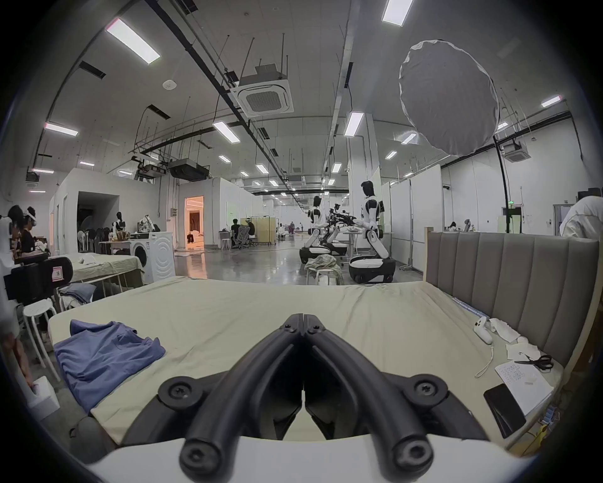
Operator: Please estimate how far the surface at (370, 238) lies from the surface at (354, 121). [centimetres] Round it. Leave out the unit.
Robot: 304
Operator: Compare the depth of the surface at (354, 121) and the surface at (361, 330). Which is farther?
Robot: surface at (354, 121)
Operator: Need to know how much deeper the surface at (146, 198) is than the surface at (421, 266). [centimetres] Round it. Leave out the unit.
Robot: 262
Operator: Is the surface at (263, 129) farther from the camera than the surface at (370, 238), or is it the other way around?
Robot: surface at (263, 129)
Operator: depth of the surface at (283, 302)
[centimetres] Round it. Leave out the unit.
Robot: 86
